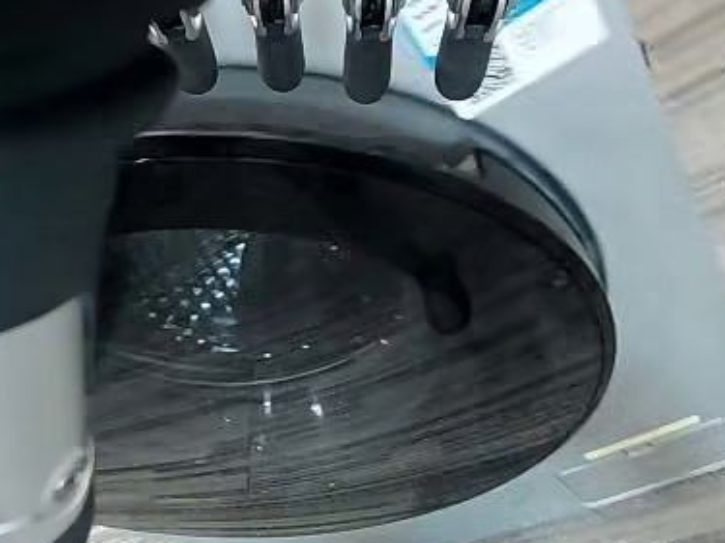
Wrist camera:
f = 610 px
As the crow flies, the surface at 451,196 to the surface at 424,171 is 2cm.
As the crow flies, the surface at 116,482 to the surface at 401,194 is 35cm.
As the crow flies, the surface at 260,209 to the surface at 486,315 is 14cm.
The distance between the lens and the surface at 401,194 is 27cm.
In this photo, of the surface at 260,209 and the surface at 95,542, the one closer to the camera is the surface at 260,209.
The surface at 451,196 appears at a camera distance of 27cm.
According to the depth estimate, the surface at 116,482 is 47cm from the camera.
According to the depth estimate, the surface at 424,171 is 26cm from the camera.
